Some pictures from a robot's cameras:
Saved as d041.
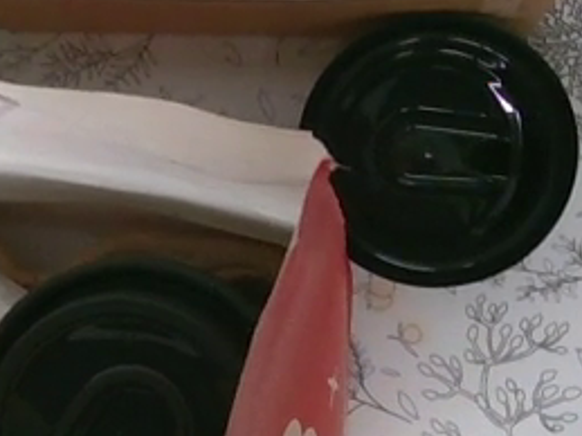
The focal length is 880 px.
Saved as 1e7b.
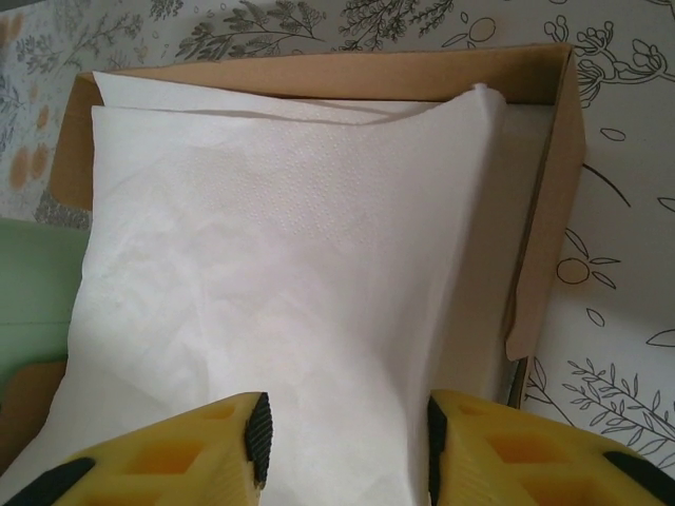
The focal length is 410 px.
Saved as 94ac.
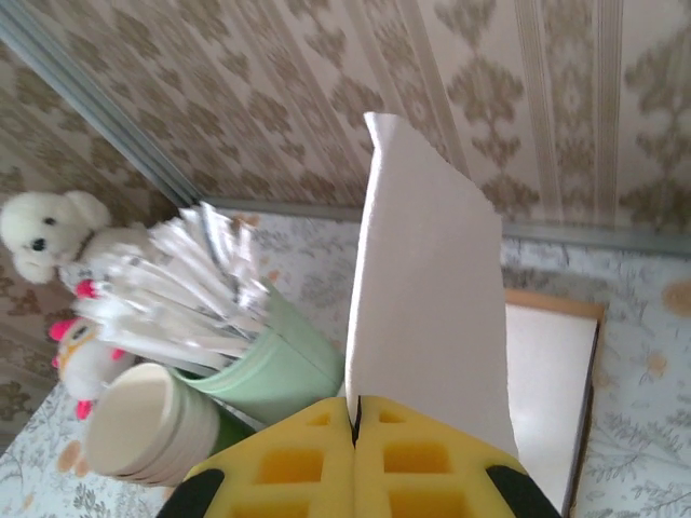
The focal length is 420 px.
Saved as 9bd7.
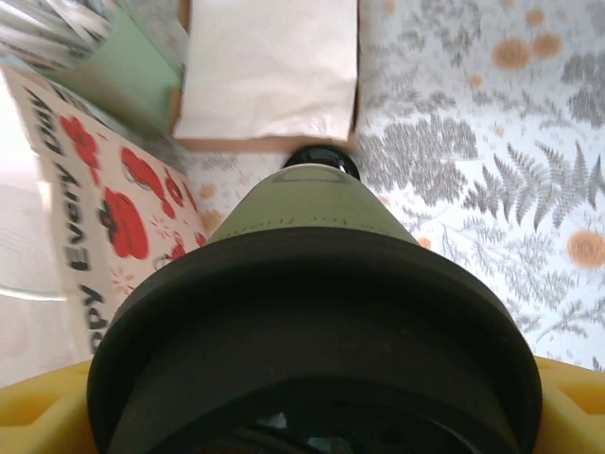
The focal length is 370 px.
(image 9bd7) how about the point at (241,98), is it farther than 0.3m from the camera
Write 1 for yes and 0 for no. 1
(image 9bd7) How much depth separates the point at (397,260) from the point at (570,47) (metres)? It's 0.37m deeper.
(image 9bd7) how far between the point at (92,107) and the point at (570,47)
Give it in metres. Approximately 0.55m.
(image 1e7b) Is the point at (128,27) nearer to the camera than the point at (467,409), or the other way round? Closer: the point at (467,409)
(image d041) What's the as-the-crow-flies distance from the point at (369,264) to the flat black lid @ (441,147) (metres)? roughly 0.05m
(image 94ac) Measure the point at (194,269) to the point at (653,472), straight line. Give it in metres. Roughly 0.38m.
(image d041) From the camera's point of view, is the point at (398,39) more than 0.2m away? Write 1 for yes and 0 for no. 1
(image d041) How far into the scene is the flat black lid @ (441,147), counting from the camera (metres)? 0.31m.
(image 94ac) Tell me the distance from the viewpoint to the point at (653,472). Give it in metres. Depth: 0.30m.
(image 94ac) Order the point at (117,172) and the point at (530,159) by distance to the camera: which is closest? Closer: the point at (530,159)
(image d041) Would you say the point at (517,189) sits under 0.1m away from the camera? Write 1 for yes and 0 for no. 0
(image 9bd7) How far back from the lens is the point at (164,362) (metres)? I'd say 0.06m.
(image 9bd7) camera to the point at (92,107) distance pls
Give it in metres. It's roughly 0.40m from the lens.
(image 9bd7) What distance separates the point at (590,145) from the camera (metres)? Its depth is about 0.41m.
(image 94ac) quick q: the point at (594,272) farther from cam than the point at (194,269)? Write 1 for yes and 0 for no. 1
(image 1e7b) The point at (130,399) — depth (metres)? Its depth is about 0.17m.
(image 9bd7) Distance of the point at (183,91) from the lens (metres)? Around 0.43m.
